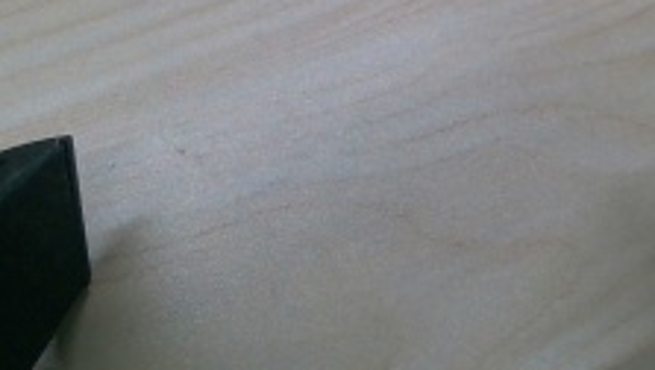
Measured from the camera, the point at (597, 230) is 10.1 cm away.
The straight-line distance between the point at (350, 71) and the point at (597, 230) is 4.9 cm.
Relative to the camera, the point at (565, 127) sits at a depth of 10.8 cm.
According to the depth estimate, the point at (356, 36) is 11.5 cm from the camera.
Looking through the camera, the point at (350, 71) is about 11.3 cm away.
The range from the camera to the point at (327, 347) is 9.6 cm.
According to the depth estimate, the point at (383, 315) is 9.7 cm from the camera.
